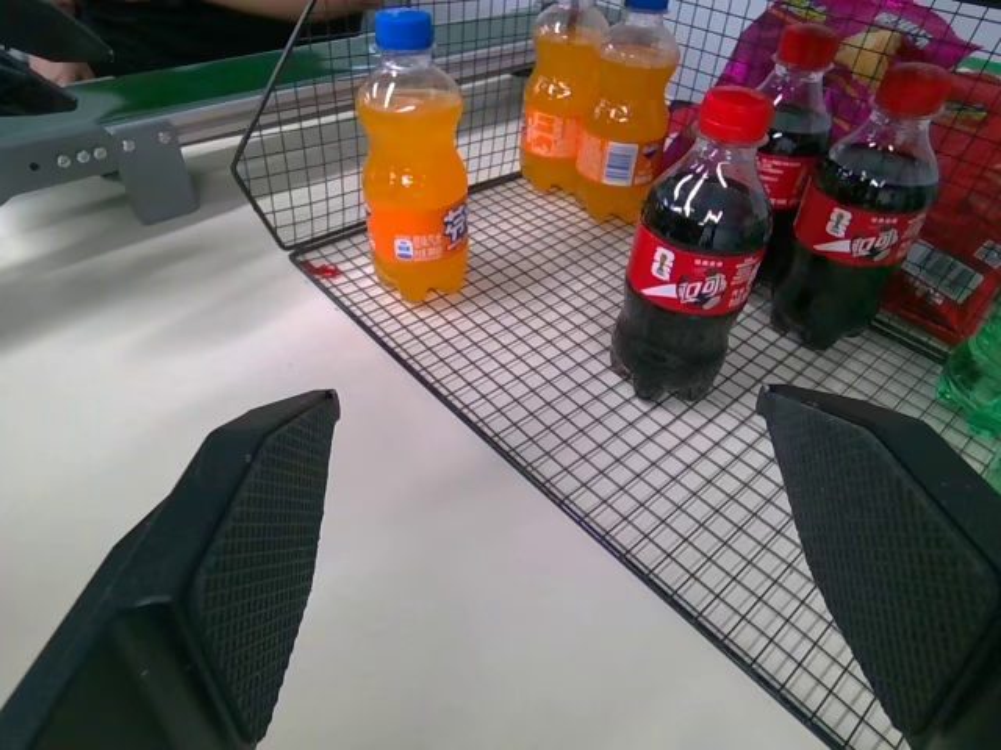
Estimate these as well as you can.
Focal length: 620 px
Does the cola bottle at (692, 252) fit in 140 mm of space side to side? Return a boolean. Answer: True
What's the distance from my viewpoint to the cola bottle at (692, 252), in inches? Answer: It's roughly 11.2 in from the lens.
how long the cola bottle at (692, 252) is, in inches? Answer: That's around 6.1 in.
